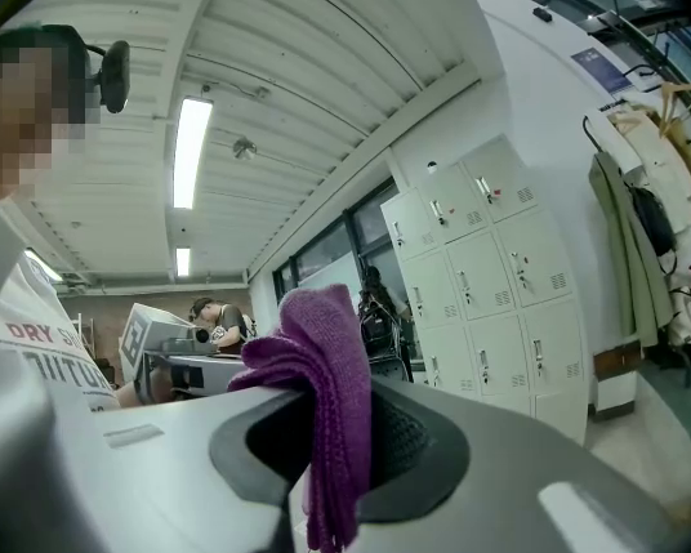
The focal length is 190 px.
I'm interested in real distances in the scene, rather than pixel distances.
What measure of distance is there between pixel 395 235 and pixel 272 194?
6.495 feet

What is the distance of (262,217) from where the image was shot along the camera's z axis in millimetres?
2906

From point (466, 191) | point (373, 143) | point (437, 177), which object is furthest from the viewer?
point (373, 143)

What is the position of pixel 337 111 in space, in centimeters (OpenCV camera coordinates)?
(-8.6, -160.0, 156.8)

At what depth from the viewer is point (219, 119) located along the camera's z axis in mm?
1279

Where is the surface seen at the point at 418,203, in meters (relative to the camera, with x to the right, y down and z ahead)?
(0.475, -0.483, 1.189)

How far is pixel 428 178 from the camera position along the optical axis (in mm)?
1133

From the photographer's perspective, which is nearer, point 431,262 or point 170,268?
point 431,262

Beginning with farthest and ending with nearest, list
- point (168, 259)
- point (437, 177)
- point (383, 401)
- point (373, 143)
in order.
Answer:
point (168, 259) > point (373, 143) > point (437, 177) > point (383, 401)

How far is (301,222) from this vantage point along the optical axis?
294.9 centimetres

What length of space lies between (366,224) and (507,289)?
6.605ft

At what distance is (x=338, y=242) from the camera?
3039 millimetres

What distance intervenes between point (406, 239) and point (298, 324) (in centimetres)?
127.1

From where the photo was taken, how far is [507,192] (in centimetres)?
81.8

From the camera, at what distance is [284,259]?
4022mm

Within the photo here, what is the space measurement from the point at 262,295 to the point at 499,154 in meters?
4.549

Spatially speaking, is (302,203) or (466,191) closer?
(466,191)

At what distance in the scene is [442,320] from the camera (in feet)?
3.557

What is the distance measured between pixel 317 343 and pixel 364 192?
2681 mm

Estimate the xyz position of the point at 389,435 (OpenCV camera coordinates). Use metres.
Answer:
(0.020, 0.071, 0.071)

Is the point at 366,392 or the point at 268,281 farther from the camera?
the point at 268,281

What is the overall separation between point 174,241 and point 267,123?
2547mm

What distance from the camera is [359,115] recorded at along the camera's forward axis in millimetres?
1661
